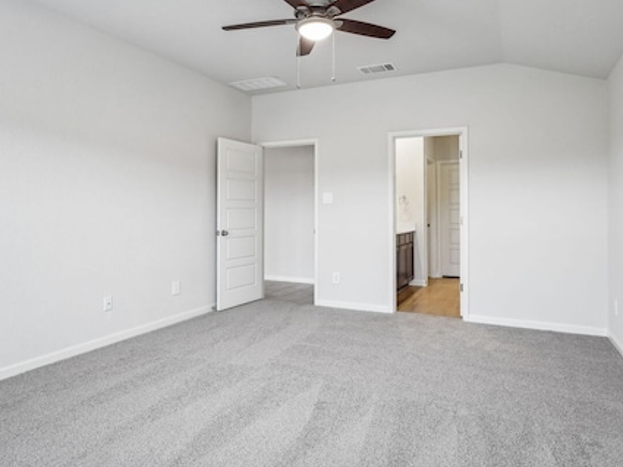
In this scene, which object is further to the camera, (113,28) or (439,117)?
(439,117)

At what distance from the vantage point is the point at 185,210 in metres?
4.47

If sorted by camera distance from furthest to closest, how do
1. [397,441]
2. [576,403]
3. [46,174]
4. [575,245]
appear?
[575,245] > [46,174] > [576,403] > [397,441]

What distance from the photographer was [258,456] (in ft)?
6.61

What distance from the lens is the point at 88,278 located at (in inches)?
138

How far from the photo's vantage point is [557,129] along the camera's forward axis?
3972 millimetres

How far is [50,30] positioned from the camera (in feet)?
10.3

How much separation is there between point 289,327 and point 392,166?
2.13m

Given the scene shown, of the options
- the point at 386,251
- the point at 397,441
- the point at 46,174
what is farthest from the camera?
the point at 386,251

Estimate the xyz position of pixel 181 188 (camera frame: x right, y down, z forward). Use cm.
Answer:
(-137, -49, 440)

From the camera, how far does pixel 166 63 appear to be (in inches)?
163

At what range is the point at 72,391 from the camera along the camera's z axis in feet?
8.98

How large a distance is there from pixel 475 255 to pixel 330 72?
2495mm

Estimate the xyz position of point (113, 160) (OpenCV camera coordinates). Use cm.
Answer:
(-174, -65, 368)

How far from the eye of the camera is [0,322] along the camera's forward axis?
2.93 meters

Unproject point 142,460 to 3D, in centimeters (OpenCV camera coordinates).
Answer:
(-78, 105, 199)

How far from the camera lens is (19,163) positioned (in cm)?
299

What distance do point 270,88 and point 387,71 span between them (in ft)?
4.82

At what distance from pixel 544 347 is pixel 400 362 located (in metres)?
1.33

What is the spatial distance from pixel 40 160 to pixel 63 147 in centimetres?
22

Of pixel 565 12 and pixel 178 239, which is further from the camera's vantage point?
pixel 178 239

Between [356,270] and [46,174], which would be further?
[356,270]

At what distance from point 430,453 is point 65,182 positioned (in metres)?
3.17
